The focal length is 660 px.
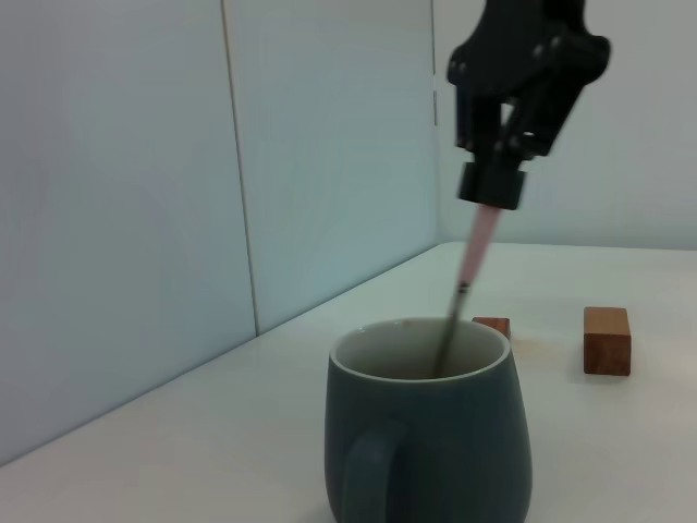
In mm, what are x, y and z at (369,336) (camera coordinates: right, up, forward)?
(14, -36, 330)

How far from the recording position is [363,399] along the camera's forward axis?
0.275 m

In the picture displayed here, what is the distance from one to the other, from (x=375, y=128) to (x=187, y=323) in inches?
13.61

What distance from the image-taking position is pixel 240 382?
52.0 centimetres

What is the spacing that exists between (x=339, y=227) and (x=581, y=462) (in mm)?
405

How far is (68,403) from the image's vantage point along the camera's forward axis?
0.454 meters

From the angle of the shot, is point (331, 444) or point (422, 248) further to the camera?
point (422, 248)

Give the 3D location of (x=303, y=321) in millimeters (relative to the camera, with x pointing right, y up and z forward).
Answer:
(-37, -57, 652)

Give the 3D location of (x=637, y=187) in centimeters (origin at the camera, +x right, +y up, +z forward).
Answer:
(36.5, 9.4, 82.5)

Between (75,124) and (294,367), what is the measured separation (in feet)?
0.804

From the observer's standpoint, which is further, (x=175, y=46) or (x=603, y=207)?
(x=603, y=207)

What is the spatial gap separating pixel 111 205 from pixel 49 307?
81mm

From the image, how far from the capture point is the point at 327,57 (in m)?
0.668

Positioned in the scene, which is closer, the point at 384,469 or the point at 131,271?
the point at 384,469

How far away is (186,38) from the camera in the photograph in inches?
19.93

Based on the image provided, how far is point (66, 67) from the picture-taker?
0.424 m

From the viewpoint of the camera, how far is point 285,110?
61.9cm

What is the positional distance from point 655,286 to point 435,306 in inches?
8.64

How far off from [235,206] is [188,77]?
4.53 inches

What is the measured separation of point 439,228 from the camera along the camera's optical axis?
0.952m

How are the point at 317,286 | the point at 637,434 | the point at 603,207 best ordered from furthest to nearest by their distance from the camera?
the point at 603,207 → the point at 317,286 → the point at 637,434

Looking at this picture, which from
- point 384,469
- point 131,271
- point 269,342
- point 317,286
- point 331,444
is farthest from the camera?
point 317,286

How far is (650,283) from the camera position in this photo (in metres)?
0.677
